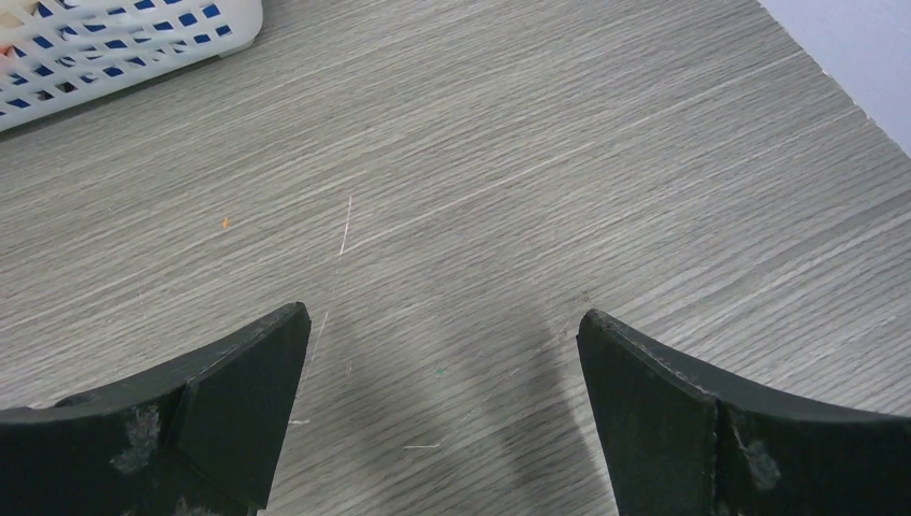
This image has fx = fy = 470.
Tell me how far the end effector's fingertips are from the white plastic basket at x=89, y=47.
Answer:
Distance is 0.19 m.
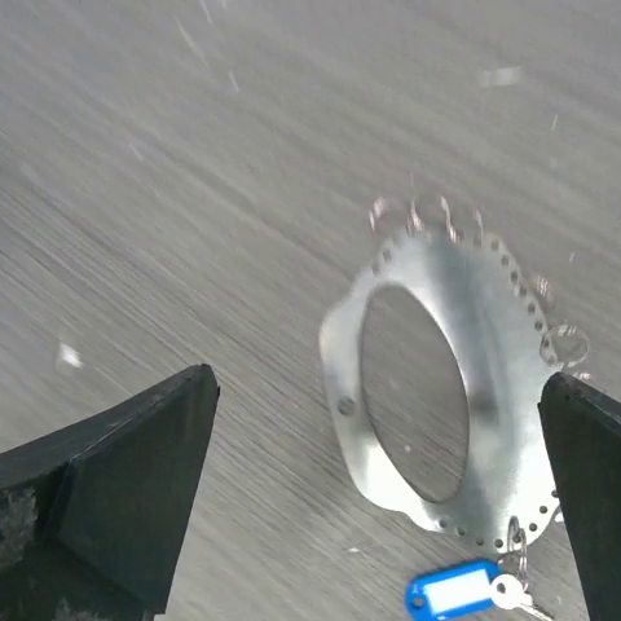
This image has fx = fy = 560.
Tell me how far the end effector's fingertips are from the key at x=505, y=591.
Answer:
Distance is 0.17 m.
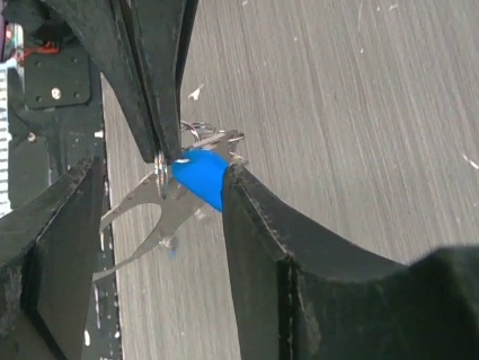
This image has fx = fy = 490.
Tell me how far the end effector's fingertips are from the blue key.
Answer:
Distance is 0.05 m.
